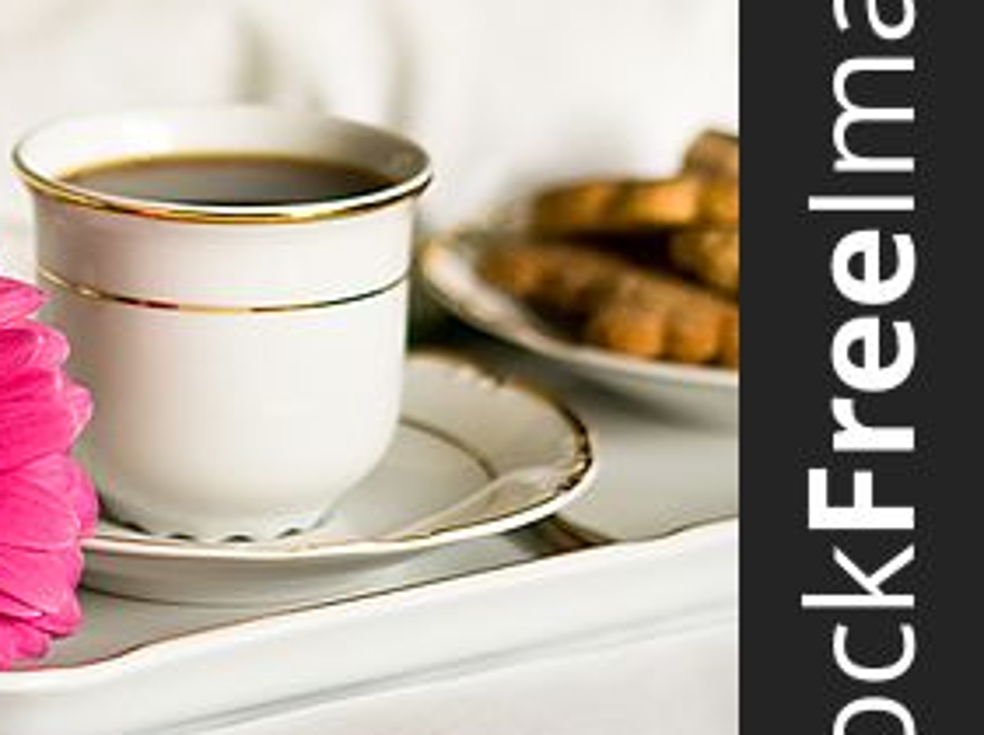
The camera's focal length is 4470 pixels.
Seen from the camera, the white coffee cup at pixel (225, 309) lies at a depth of 83.9 cm.
Seen from the camera, the white saucer at pixel (393, 509) lies at a depth of 88.0 cm.
The camera sees the black coffee at pixel (229, 180) at a depth of 89.8 cm.
The image puts the spot at pixel (243, 379) at a depth of 84.2 cm.
The distance from the camera to the white tray at pixel (320, 642) is 80.2 cm.
In this image, the depth of the spot at pixel (71, 57) is roughly 106.1 cm.
